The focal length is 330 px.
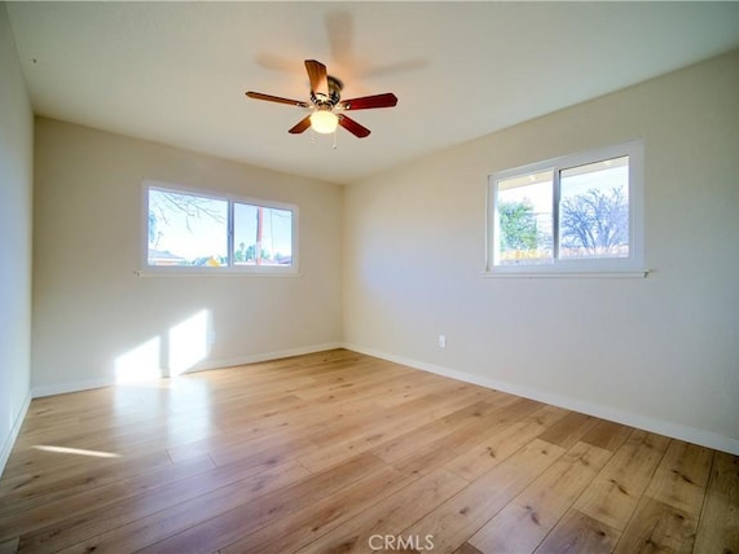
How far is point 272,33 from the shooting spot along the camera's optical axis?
1918 millimetres

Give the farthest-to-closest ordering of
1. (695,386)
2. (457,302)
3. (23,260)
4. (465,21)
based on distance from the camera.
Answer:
1. (457,302)
2. (23,260)
3. (695,386)
4. (465,21)

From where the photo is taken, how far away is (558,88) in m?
2.44

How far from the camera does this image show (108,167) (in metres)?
3.26

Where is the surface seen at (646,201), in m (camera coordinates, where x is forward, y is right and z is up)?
(2.34, 1.94, 0.53)

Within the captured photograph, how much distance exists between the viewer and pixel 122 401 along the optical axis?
2808mm

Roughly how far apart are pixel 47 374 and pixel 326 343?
2936 millimetres

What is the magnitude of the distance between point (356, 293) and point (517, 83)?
3.20 metres

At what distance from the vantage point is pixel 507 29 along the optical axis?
6.13 ft

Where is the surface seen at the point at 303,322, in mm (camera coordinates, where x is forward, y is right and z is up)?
(4642, -916, -639)

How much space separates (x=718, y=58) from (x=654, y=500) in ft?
8.52

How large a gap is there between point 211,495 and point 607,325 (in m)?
2.78

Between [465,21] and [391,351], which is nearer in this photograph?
[465,21]

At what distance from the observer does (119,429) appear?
230 centimetres

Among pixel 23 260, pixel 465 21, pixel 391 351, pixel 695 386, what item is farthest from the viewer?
pixel 391 351

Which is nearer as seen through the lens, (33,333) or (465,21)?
(465,21)

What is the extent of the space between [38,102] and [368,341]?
13.1ft

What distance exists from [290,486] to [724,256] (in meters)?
2.86

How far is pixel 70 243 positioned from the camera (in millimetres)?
3076

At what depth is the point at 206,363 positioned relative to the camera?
3.80 metres

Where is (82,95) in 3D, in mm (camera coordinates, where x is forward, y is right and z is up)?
(2578, -2203, 1393)

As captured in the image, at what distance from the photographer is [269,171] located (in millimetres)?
4317

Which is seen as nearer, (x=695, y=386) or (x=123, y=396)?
(x=695, y=386)
